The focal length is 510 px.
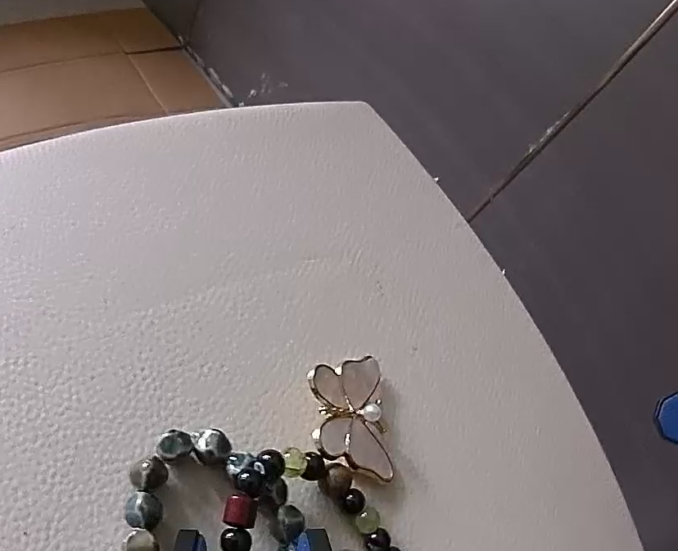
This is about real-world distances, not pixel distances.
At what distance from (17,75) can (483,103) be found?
2.703ft

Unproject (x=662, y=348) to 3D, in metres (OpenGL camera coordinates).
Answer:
(0.353, -0.050, -0.463)

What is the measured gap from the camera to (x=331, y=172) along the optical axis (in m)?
0.212

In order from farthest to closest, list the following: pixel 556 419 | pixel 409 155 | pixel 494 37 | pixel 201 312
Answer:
pixel 494 37 > pixel 409 155 > pixel 556 419 > pixel 201 312

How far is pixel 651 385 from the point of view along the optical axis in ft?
1.564

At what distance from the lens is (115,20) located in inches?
40.20

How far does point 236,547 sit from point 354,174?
15.9 cm

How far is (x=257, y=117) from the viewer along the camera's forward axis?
0.215 meters

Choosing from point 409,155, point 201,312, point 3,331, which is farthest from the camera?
point 409,155

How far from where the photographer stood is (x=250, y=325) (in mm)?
153

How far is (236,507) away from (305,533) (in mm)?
21

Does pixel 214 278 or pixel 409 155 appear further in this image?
pixel 409 155

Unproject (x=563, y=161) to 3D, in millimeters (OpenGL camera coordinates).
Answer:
(251, 139, -517)

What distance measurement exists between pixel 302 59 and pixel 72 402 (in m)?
0.770

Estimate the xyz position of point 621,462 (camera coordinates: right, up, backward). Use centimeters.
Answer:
(35.3, -19.4, -51.4)

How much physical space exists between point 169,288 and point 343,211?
3.17 inches

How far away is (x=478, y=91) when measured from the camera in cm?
57.4

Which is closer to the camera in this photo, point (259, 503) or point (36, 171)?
point (259, 503)

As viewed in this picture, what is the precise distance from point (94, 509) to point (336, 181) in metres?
0.156

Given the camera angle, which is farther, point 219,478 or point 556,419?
point 556,419

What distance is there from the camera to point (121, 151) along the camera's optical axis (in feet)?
0.567

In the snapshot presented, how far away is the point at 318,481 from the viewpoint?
5.23 inches

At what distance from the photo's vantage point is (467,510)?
150mm
